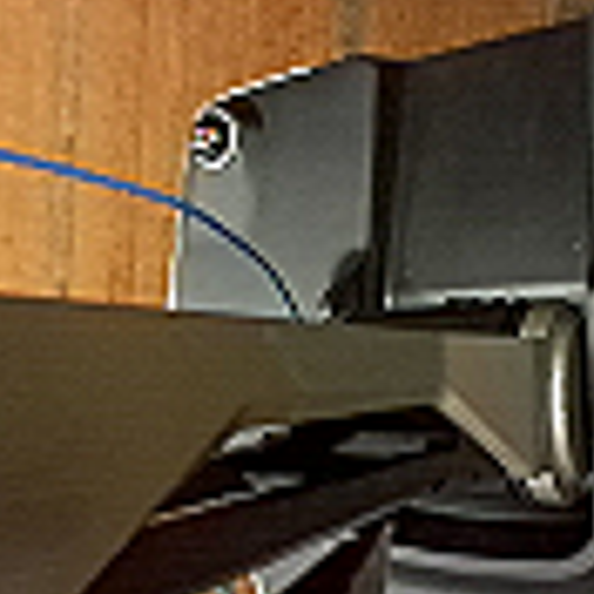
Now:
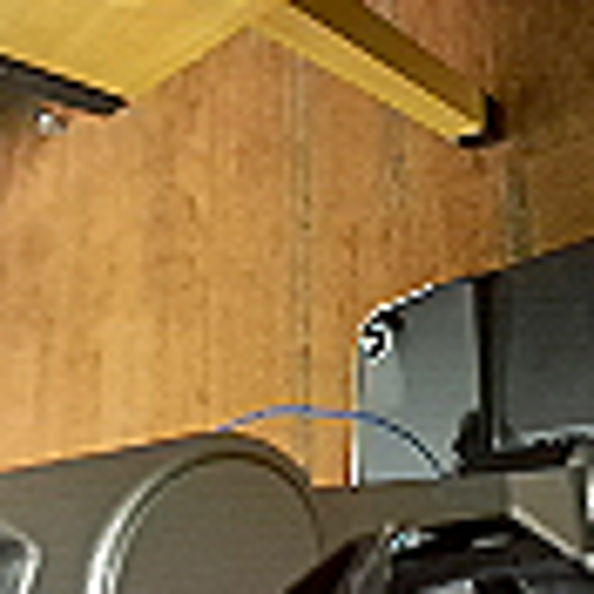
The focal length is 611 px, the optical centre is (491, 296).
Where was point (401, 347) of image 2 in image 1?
[253, 150]
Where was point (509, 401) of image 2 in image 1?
[412, 244]
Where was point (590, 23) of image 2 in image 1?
out of view
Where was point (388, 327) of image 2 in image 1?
[234, 119]
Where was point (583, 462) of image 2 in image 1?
[543, 332]
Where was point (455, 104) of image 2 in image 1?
out of view
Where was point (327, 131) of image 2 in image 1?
out of view
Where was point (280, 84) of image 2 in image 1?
out of view
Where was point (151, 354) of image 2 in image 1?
out of view
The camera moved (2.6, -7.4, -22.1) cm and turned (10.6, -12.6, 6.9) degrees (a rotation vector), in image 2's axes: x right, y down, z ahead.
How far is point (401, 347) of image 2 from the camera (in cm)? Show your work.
Same point in image 1: (253, 150)
Lens distortion: small
Corrected for the turn = (253, 150) rotated by (-10.6, 12.6, -6.9) degrees = (393, 290)
Shift in y = 290 - 347 = -57 px
Pixels from centre = 290 - 296 = -6 px
Depth = (focal length * move down - pixels from centre * move ahead) / shift = (611 * (-7.4) - (-6) * (-22.1)) / (-57) = (-4521.4 - 132.6) / (-57) = -4654 / (-57) = 81.6 cm
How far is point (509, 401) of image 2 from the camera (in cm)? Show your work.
Same point in image 1: (412, 244)
Lens distortion: small
Corrected for the turn = (412, 244) rotated by (-10.6, 12.6, -6.9) degrees = (548, 359)
Shift in y = 359 - 401 = -42 px
Pixels from centre = 359 - 296 = 63 px
Depth = (focal length * move down - pixels from centre * move ahead) / shift = (611 * (-7.4) - 63 * (-22.1)) / (-42) = (-4521.4 - (-1392.3)) / (-42) = -3129.1 / (-42) = 74.5 cm
